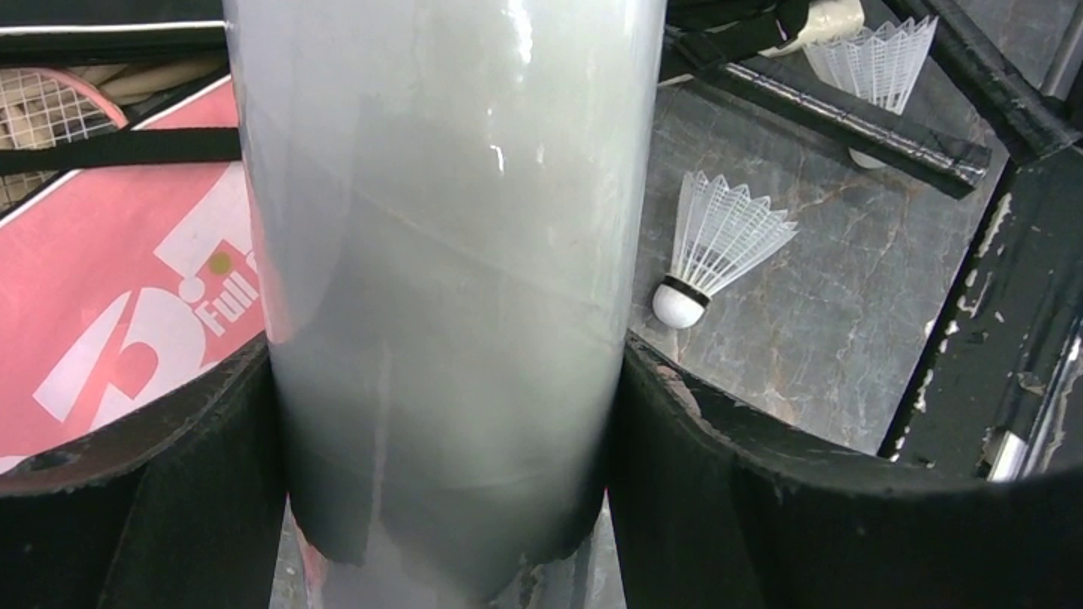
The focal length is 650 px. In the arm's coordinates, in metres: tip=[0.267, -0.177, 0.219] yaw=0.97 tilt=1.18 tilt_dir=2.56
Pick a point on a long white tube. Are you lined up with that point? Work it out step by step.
Long white tube: at (444, 17)
Spot straight below the gripper: (448, 333)
Error right in the picture: about 0.003 m
Error up in the picture: about 0.018 m
Picture right, in the arm's axes = (cos(yaw), sin(yaw)) = (cos(0.97), sin(0.97)) = (0.565, 0.825)
Picture up, in the arm's axes = (-sin(yaw), cos(yaw)) = (-0.825, 0.565)
Move = error right * picture right + error up * picture up = 0.003 * (0.565, 0.825) + 0.018 * (-0.825, 0.565) = (-0.013, 0.013) m
New position = tip + move = (0.267, -0.177) + (-0.013, 0.013) = (0.254, -0.164) m
Distance to move = sqrt((-0.013)^2 + 0.013^2) = 0.018 m
Lined up (within 0.02 m)? 0.018 < 0.02, so yes
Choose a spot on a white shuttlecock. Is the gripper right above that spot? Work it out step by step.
White shuttlecock: at (731, 231)
Spot straight below the gripper: (448, 333)
Error right in the picture: about 0.137 m
Error up in the picture: about 0.081 m
Picture right, in the arm's axes = (cos(yaw), sin(yaw)) = (cos(0.97), sin(0.97)) = (0.565, 0.825)
Picture up, in the arm's axes = (-sin(yaw), cos(yaw)) = (-0.825, 0.565)
Move = error right * picture right + error up * picture up = 0.137 * (0.565, 0.825) + 0.081 * (-0.825, 0.565) = (0.011, 0.159) m
New position = tip + move = (0.267, -0.177) + (0.011, 0.159) = (0.278, -0.018) m
Distance to move = sqrt(0.011^2 + 0.159^2) = 0.159 m
Lined up (within 0.02 m)? 0.159 >= 0.02, so no
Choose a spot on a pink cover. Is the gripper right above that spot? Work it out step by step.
Pink cover: at (90, 303)
Spot straight below the gripper: (448, 333)
Error right in the picture: about -0.186 m
Error up in the picture: about 0.045 m
Picture right, in the arm's axes = (cos(yaw), sin(yaw)) = (cos(0.97), sin(0.97)) = (0.565, 0.825)
Picture up, in the arm's axes = (-sin(yaw), cos(yaw)) = (-0.825, 0.565)
Move = error right * picture right + error up * picture up = -0.186 * (0.565, 0.825) + 0.045 * (-0.825, 0.565) = (-0.142, -0.128) m
New position = tip + move = (0.267, -0.177) + (-0.142, -0.128) = (0.125, -0.305) m
Distance to move = sqrt((-0.142)^2 + (-0.128)^2) = 0.191 m
Lined up (within 0.02 m)? 0.191 >= 0.02, so no
